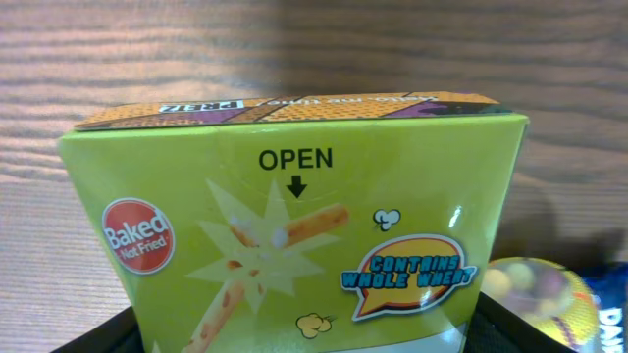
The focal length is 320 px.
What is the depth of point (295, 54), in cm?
15.7
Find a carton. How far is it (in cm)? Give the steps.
Position in the image: (292, 212)
Opposite edges: (92, 222), (497, 222)
Span in the image = 497 - 92 = 405 px
Physical span ≈ 7.7 cm
Distance from the camera = focal length · physical span / span in the image = 320 · 7.7 / 405 = 6.1 cm
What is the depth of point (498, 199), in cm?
6.1
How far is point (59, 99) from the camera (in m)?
0.171
